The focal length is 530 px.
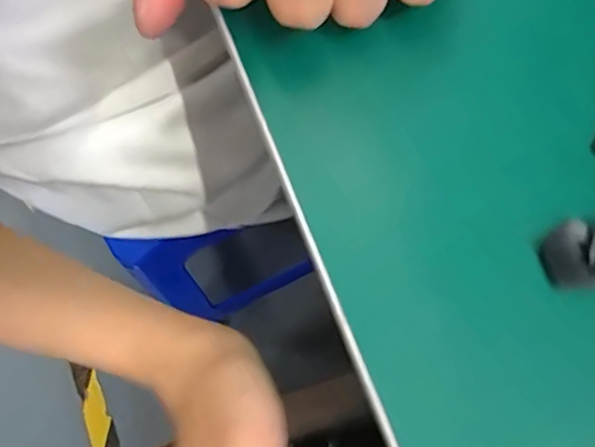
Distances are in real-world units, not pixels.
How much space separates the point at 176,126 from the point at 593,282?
9.46 inches

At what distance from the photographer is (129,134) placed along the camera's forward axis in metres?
0.310

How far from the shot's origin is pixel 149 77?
0.305 m

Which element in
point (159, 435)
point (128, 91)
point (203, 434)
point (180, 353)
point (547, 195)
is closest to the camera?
point (547, 195)

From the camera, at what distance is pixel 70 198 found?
0.364 metres

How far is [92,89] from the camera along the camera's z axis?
300 millimetres

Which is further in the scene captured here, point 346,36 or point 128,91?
point 128,91

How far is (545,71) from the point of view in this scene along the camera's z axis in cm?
15.8

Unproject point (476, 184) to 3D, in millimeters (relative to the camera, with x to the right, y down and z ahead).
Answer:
(54, -12, 157)

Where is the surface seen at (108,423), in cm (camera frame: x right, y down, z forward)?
(-30.2, 32.2, 85.4)

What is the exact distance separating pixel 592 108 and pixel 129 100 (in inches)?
9.42

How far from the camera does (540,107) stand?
0.517 feet

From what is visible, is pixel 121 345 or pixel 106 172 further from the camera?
pixel 106 172

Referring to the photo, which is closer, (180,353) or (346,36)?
(346,36)

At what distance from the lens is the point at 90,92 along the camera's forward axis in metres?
0.300

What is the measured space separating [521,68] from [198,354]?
165mm

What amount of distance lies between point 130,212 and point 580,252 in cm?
28.7

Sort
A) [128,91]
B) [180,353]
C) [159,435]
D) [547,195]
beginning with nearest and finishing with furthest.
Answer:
[547,195] → [180,353] → [128,91] → [159,435]

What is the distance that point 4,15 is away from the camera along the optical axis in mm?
264

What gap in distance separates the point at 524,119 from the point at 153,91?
215 millimetres

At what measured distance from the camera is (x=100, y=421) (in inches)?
33.43

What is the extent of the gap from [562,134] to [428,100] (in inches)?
1.62

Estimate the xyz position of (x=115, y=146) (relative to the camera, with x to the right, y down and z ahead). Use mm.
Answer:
(-105, -44, 311)
